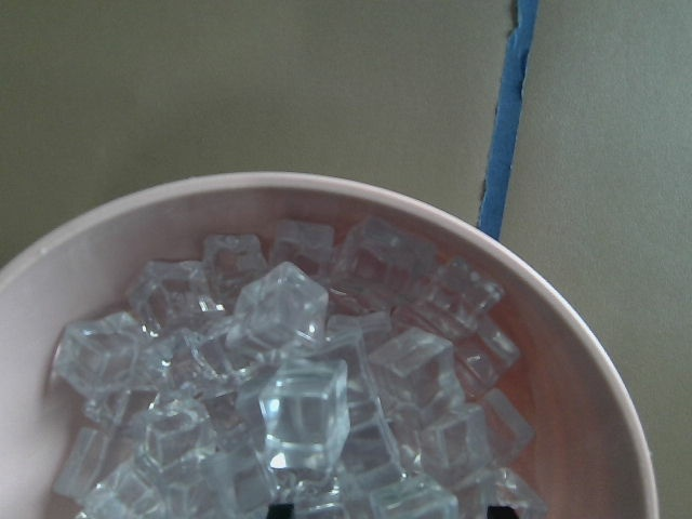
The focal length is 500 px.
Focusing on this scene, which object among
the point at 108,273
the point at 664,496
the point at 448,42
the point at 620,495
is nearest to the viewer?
the point at 620,495

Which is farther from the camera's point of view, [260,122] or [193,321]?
[260,122]

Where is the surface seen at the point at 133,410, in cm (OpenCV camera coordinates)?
(-7.6, 5.4, 17.7)

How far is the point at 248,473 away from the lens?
17.3 cm

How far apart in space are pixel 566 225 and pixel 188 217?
0.157 meters

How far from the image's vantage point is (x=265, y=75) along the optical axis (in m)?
0.210

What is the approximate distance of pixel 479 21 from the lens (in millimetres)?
206

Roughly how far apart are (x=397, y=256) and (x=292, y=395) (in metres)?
0.052

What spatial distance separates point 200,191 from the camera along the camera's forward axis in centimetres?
11.7

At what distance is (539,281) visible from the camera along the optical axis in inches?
4.71

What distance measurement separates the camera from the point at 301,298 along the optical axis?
5.97 inches

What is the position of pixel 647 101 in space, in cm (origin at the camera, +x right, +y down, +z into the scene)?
(12.6, -6.6, 20.9)

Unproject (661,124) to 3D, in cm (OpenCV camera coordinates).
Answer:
(13.3, -5.6, 21.0)

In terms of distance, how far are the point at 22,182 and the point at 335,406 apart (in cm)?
17.4

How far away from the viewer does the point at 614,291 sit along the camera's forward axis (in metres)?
0.220

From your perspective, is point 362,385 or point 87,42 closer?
point 362,385

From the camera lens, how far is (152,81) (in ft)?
0.692

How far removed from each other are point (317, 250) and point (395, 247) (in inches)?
1.20

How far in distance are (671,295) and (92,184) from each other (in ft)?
0.849

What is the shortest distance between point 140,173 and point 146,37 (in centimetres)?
5.7

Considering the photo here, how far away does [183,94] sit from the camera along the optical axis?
8.33 inches

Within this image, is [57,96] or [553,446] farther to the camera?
[57,96]

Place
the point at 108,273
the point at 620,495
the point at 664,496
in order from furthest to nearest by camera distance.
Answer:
the point at 664,496, the point at 108,273, the point at 620,495
